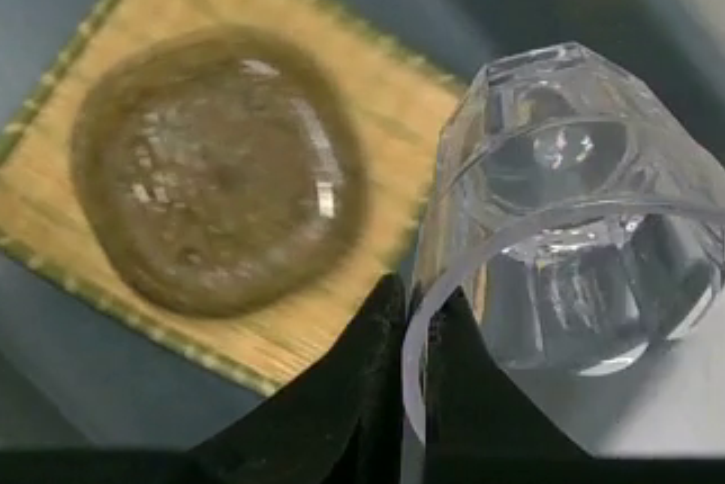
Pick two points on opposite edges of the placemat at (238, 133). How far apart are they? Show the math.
Real size ≈ 20.4 cm
Edges: (102, 310), (337, 5)
Size in the image = √((337 − 102)² + (310 − 5)²) = 385 px
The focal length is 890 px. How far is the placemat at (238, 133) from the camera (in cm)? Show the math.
Distance = focal length × real size / size in the image = 890 × 20.4 / 385 = 47.2 cm
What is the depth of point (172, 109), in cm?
44.9
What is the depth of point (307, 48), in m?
0.49
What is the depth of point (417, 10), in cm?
51.7
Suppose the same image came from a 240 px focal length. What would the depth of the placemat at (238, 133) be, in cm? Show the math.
Distance = focal length × real size / size in the image = 240 × 20.4 / 385 = 12.7 cm
